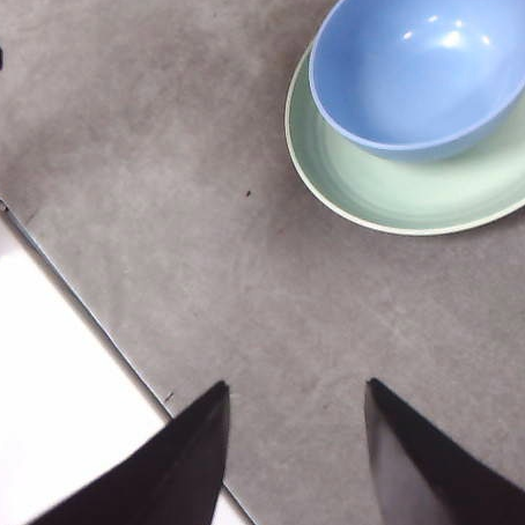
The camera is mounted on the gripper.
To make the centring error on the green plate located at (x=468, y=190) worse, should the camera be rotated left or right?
left
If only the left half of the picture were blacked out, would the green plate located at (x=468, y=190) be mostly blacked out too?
no
